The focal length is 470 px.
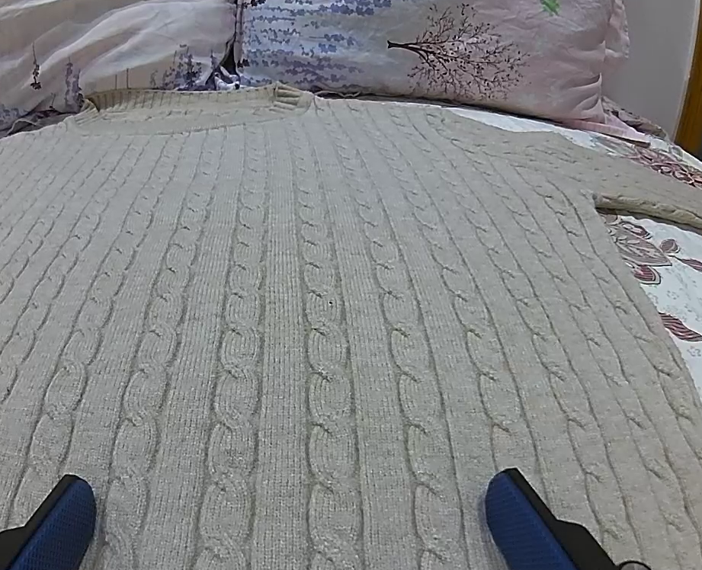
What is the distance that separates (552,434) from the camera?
11.7 centimetres

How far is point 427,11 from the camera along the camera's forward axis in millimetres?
379

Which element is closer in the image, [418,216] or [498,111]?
[418,216]

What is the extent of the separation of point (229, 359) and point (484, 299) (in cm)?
9.0

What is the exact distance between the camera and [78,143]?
0.929 ft

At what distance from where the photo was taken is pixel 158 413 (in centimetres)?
11.2

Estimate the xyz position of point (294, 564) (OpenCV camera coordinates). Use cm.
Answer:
(-1.0, 5.8, 8.4)

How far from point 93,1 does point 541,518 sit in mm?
462

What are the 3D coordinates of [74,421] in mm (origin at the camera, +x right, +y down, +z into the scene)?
(-73, 35, 105)

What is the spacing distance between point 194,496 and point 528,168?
0.264 m

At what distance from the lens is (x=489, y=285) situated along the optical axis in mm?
170

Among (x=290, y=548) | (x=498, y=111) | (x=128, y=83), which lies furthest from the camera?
(x=498, y=111)

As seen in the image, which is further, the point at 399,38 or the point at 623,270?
the point at 399,38

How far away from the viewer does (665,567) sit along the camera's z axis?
8.3cm

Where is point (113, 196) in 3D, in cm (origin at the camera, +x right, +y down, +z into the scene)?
(-11.7, -4.7, 21.1)

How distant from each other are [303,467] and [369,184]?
16.1 centimetres

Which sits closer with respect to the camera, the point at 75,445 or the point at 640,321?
the point at 75,445

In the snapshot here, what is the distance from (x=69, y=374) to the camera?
0.118 metres

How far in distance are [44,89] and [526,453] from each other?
1.483 feet

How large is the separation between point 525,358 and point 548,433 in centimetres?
2.9

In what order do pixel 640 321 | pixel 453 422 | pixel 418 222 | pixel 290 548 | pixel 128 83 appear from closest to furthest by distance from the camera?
pixel 290 548 → pixel 453 422 → pixel 640 321 → pixel 418 222 → pixel 128 83

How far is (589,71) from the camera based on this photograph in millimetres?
423

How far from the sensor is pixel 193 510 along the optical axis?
0.091m
